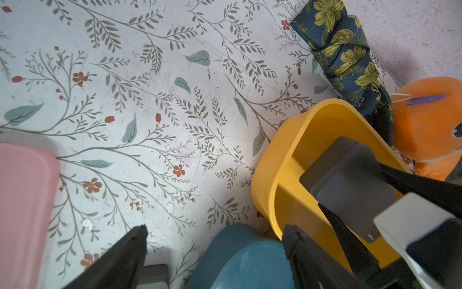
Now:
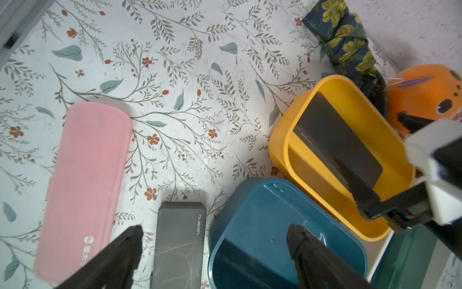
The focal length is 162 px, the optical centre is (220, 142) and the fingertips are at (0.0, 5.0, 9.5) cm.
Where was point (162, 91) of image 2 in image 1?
[104, 118]
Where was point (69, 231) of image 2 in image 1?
out of view
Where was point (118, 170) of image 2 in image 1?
[32, 237]
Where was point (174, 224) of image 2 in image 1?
out of view
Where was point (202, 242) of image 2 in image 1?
out of view
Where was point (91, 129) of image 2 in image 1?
out of view
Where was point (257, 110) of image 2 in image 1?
[237, 136]
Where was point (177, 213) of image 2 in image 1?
out of view
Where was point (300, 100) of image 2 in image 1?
[291, 128]
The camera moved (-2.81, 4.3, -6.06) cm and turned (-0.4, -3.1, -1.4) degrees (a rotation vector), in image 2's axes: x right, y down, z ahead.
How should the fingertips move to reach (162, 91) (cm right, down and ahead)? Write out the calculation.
Same point in image 1: (104, 118)
Lens distortion: small
Corrected for the turn = (104, 118) rotated by (0.4, 3.1, 1.4) degrees = (117, 115)
Disparity in x = 117 − 162 = -45 px
Pixels from centre = 117 − 220 = -103 px
Depth = (focal length × move right − pixels from centre × move ahead) ÷ disparity = (162 × (-2.81) − (-103) × (-6.06)) ÷ (-45) = (-455.22 − 624.18) ÷ (-45) = -1079.4 ÷ (-45) = 24.0 cm
Right of the camera ≈ -8.5 cm
Down from the camera ≈ -7.1 cm
From the fingertips = (right, down, depth) − fingertips = (-8.5, -7.1, 24.0) − (0.0, 5.0, 9.5) = (-8.5, -12.1, 14.5) cm
Would the fingertips close on that exact spot? no
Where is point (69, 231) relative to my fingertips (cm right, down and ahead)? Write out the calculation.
Same point in image 1: out of view, so can't triangulate
Estimated depth ≈ 20.4 cm
Right of the camera ≈ -19.0 cm
Down from the camera ≈ 10.6 cm
From the fingertips = (right, down, depth) − fingertips = (-19.0, 10.6, 20.4) − (0.0, 5.0, 9.5) = (-19.0, 5.6, 10.9) cm
Would the fingertips close on that exact spot? no
